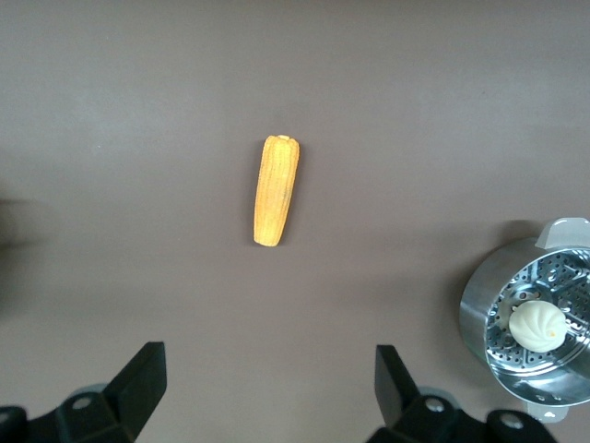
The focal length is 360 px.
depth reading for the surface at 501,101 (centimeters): 51.9
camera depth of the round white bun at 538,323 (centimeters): 53.5
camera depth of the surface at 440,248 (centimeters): 55.4
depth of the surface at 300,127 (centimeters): 51.6
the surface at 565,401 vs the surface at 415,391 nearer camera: surface at 415,391
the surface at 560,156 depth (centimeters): 53.5
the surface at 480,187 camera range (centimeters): 53.9
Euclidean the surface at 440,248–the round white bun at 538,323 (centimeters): 18.3
